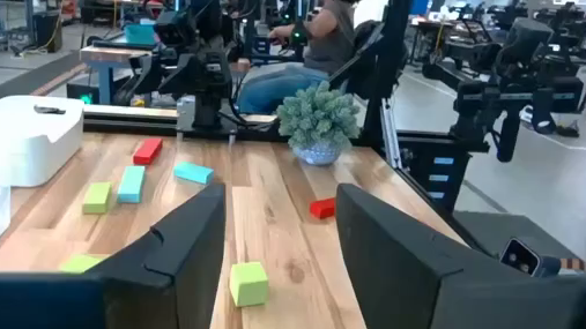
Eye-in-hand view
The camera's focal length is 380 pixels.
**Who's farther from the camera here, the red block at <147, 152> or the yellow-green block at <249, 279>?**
red block

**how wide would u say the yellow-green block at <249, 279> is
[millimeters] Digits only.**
36

